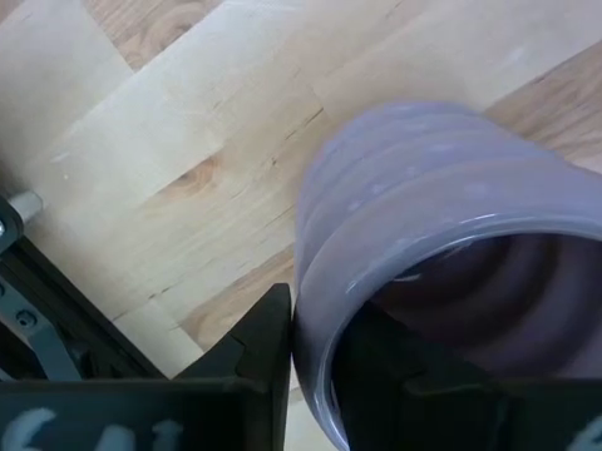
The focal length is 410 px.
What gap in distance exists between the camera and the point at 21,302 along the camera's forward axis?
0.18 metres

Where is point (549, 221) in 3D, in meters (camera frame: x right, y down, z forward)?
(0.044, -0.001, 0.075)

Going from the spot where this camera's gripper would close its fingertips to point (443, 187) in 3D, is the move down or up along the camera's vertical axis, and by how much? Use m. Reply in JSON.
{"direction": "up", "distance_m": 0.028}

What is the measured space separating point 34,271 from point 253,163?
0.12 metres

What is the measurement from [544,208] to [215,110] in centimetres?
12.8

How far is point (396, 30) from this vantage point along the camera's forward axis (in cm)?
15.6

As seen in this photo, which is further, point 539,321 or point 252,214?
point 252,214

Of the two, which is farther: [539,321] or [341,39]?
[341,39]

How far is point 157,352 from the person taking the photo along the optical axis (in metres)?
0.22

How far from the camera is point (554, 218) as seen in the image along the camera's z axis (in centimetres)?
7.5

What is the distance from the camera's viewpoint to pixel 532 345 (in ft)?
0.44

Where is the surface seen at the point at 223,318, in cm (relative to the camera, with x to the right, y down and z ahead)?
(-4.1, 5.0, 21.3)

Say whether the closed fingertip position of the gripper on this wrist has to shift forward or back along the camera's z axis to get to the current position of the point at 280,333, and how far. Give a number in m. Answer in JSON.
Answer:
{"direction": "back", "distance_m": 0.035}

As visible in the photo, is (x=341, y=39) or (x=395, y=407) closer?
(x=395, y=407)

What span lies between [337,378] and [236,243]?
11.3 centimetres

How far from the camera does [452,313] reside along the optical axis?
153 mm

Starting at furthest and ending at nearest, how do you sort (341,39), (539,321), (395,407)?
(341,39) → (539,321) → (395,407)

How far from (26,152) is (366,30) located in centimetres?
15.3

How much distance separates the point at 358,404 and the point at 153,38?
14.8 cm

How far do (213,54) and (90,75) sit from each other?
0.169 ft

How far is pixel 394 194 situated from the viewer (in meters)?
0.09

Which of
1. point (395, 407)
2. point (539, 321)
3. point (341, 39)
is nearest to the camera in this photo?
point (395, 407)

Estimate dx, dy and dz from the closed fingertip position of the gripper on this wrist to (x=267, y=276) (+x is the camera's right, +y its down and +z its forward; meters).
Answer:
(-0.018, 0.005, 0.092)

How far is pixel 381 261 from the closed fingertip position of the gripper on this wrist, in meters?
0.04

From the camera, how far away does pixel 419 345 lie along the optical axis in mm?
71

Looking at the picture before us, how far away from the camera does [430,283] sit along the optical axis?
0.16 metres

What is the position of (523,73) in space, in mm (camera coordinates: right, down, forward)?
(86, -59, 164)
